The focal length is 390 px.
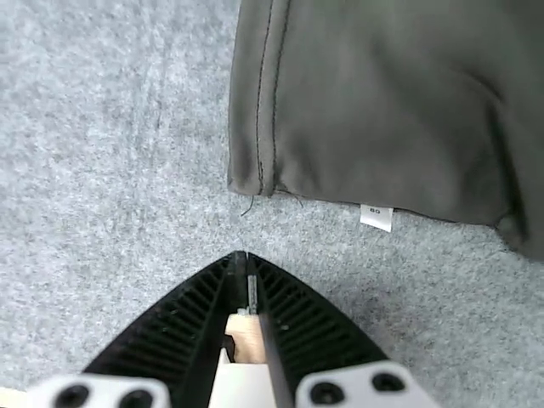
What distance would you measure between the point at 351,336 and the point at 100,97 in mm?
144

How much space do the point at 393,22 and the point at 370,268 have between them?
0.117 m

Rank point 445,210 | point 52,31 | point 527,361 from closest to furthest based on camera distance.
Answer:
point 52,31, point 445,210, point 527,361

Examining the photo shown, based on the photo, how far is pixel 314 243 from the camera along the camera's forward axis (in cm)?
19.7

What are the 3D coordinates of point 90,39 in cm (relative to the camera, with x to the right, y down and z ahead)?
(-7.1, -6.7, 16.1)

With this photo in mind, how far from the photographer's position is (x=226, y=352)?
0.225 metres

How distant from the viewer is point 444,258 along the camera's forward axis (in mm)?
200

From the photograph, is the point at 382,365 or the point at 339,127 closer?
the point at 382,365

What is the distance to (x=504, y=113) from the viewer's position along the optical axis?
0.567 feet

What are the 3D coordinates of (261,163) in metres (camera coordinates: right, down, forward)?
(-0.001, -0.017, 0.181)

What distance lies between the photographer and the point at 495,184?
185 mm

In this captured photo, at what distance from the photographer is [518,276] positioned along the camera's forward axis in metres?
0.204

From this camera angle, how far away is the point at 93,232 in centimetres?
19.5

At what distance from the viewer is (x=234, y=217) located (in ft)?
0.624

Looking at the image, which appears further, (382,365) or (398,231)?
(398,231)

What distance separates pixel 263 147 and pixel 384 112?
0.185 feet

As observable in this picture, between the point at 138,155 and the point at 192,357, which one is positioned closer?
the point at 192,357

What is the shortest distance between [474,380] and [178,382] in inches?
8.74

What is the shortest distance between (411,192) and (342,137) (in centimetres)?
4.5

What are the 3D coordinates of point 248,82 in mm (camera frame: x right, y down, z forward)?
(-6, -51, 167)

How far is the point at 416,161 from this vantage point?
0.181 m

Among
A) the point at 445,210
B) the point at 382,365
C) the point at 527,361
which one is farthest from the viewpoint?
the point at 527,361

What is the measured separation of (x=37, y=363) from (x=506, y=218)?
0.883 feet
